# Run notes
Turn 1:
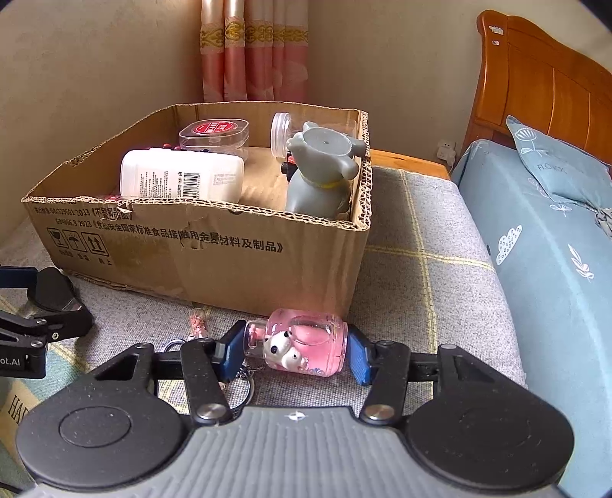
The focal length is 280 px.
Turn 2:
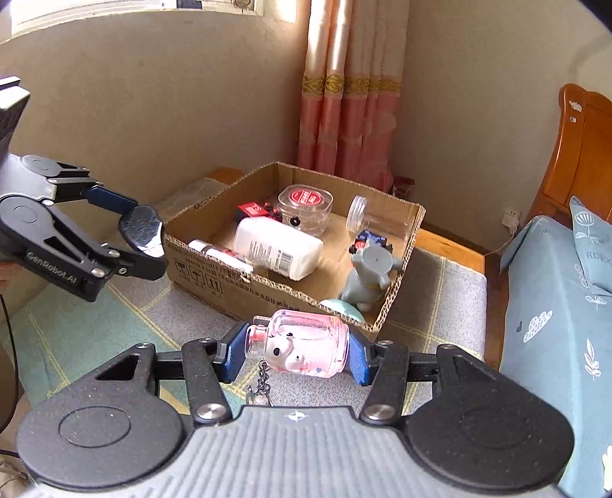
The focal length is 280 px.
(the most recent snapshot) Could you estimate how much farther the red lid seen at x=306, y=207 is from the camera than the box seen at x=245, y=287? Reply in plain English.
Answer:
The red lid seen at x=306, y=207 sits 12.8 cm further back.
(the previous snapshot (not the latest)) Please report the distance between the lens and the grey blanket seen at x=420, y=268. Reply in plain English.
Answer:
21.0 cm, roughly.
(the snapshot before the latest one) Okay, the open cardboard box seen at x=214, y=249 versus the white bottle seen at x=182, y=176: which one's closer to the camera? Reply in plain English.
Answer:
That's the open cardboard box.
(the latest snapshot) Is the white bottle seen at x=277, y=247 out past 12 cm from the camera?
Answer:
Yes.
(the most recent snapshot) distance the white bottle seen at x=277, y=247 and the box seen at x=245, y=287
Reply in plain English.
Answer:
My estimate is 6.1 cm.
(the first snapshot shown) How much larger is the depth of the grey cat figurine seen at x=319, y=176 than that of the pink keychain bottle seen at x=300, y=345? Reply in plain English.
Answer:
It's 4.2 cm deeper.
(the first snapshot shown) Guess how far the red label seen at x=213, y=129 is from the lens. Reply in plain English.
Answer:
I'd say 27.5 cm.
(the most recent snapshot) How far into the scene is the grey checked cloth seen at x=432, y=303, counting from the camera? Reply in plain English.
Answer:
Estimated at 33.5 cm.
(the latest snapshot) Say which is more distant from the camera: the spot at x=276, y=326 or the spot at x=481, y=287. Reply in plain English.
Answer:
the spot at x=481, y=287
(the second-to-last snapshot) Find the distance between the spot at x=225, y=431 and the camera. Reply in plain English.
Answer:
The spot at x=225, y=431 sits about 5.0 cm away.
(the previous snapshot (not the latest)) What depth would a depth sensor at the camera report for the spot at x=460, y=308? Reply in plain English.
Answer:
Maybe 18.1 cm.
